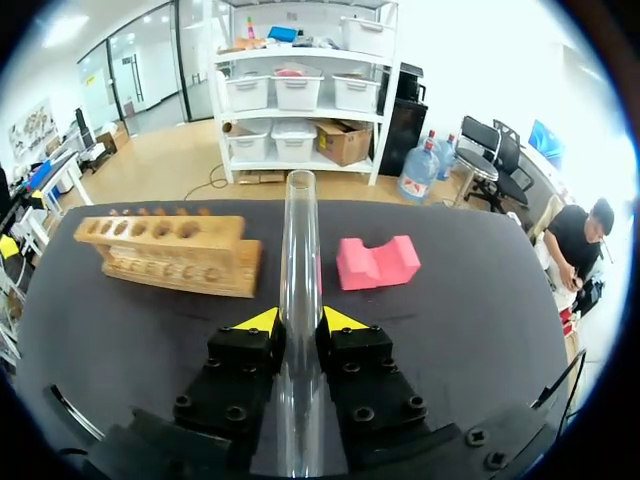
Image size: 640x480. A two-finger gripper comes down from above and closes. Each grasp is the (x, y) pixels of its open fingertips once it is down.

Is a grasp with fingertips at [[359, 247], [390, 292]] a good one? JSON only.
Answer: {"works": true}

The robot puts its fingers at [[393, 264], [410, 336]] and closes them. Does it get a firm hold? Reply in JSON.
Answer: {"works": false, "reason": "finger_hits_object"}

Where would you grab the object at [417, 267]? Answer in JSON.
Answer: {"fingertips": [[368, 245], [382, 293]]}

